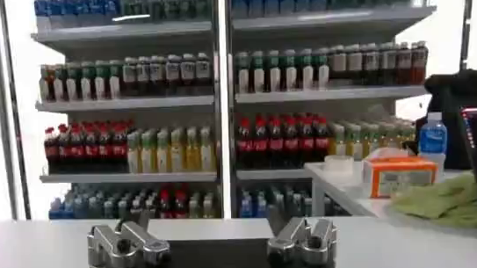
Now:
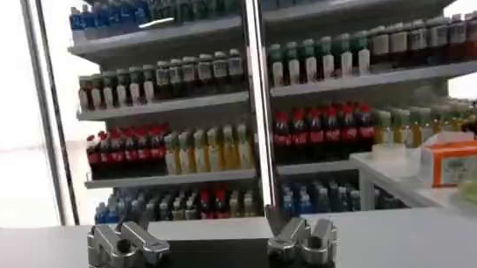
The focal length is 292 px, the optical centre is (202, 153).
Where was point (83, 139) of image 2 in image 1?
[40, 132]
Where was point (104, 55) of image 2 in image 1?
[70, 46]
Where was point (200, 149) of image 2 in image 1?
[163, 149]
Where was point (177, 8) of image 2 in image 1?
[148, 5]
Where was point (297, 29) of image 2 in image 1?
[264, 40]
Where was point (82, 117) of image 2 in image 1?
[41, 107]
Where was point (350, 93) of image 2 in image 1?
[309, 105]
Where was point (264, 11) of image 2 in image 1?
[234, 19]
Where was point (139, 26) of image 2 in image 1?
[108, 20]
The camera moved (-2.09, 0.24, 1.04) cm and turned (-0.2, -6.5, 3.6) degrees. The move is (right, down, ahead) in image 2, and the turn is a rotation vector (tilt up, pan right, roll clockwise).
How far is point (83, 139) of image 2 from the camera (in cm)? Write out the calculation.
Same point in image 1: (40, 132)
Lens distortion: small
Without the rotation = (40, 132) rotated by (0.2, 6.5, -3.6) degrees = (80, 141)
Disparity in x = 80 - 83 = -3 px, too small to triangulate
Depth by eye ≈ 219.4 cm
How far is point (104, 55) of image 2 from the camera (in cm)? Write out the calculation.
Same point in image 1: (70, 46)
Lens distortion: small
Without the rotation = (70, 46) rotated by (0.2, 6.5, -3.6) degrees = (102, 57)
Disparity in x = 102 - 104 = -2 px, too small to triangulate
Depth by eye ≈ 159.5 cm
